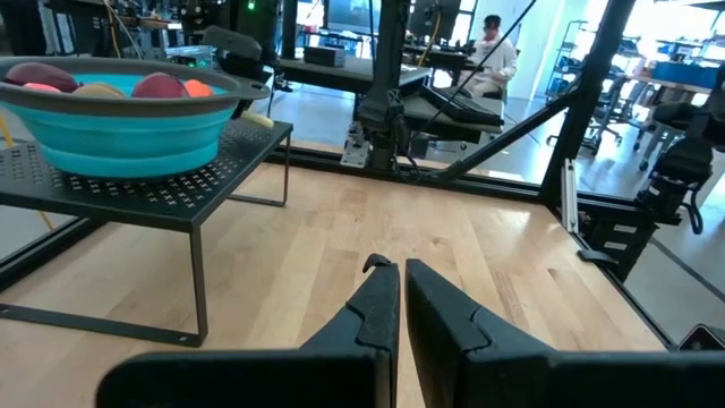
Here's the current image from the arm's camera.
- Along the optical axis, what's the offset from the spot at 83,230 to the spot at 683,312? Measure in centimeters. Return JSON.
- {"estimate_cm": 145.9}
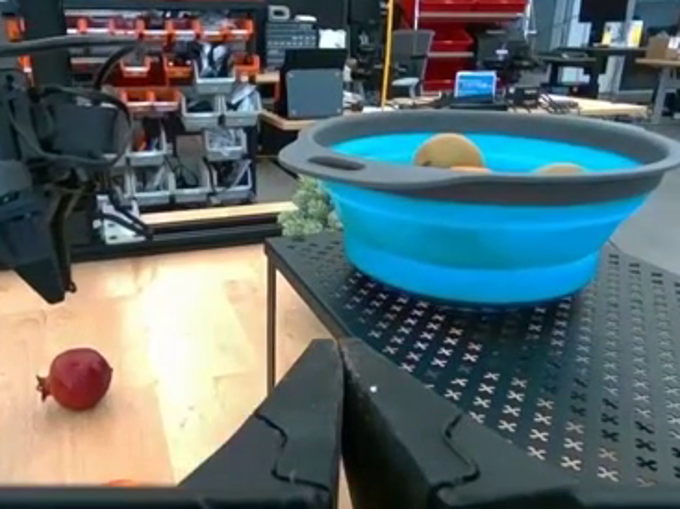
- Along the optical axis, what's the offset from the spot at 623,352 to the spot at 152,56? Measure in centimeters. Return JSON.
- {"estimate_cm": 193.6}
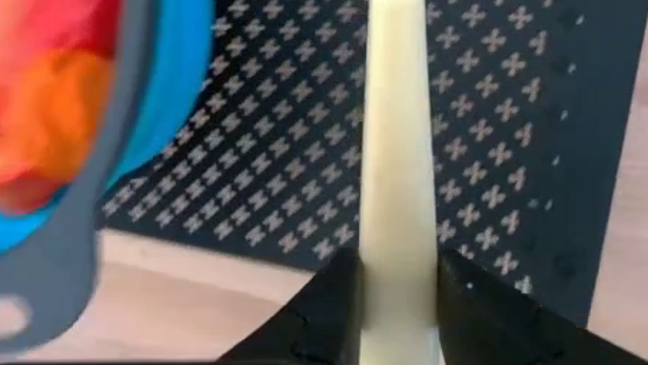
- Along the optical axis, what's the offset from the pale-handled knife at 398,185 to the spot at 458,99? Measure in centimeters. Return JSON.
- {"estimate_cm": 6.8}
